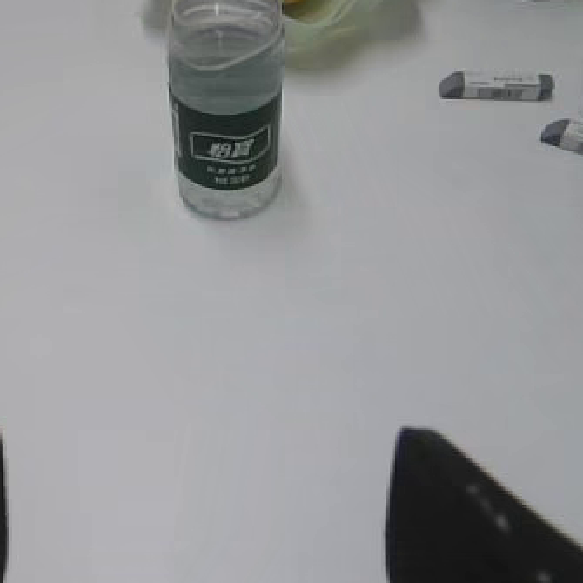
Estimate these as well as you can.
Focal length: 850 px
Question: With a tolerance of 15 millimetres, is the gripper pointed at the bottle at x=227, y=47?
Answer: no

